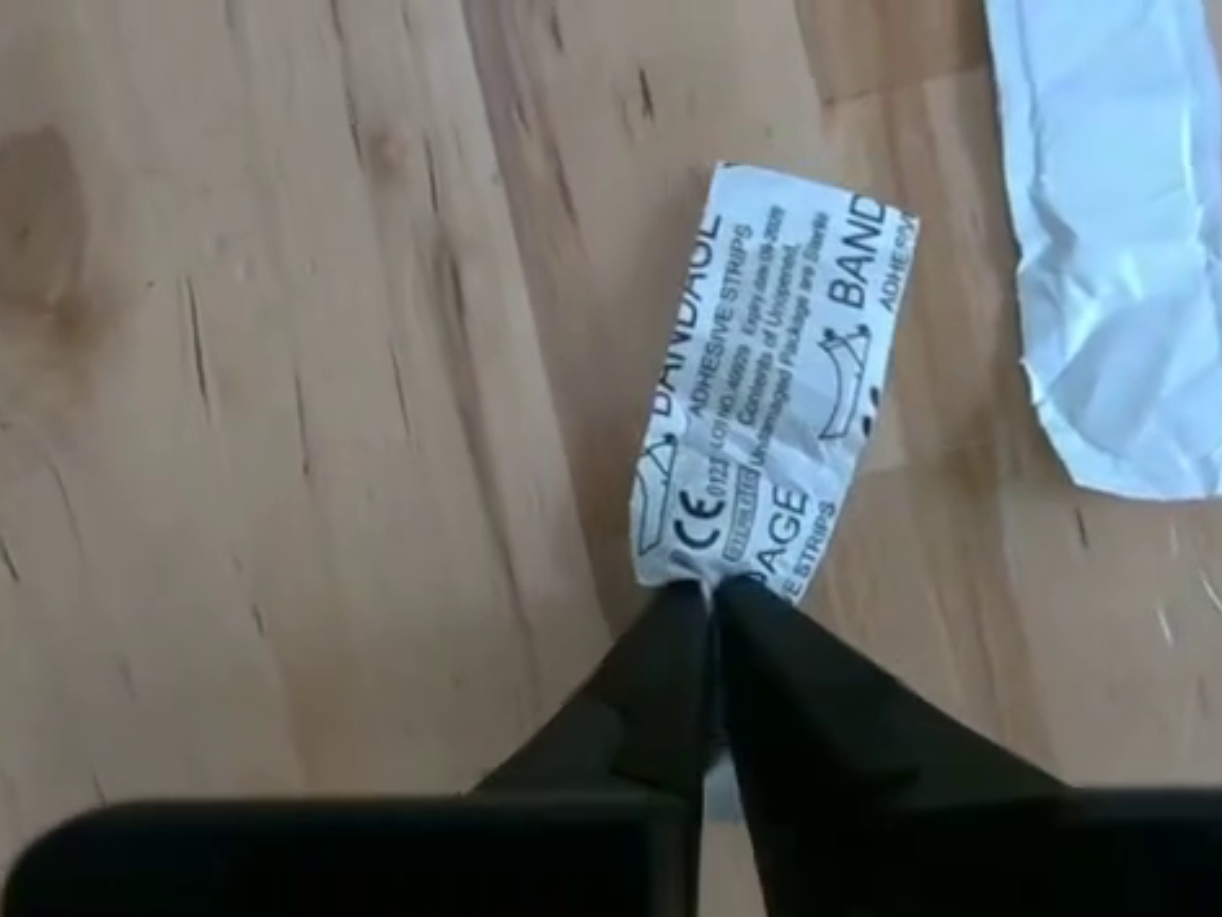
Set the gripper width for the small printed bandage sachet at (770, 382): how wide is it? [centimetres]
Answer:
2 centimetres
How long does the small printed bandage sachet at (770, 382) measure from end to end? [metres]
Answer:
0.04 metres
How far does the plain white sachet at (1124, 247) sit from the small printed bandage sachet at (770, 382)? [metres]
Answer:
0.04 metres
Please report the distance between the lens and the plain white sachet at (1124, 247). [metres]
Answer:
0.08 metres
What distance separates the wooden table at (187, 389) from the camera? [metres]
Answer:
0.08 metres
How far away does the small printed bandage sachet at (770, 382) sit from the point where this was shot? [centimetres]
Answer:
8 centimetres
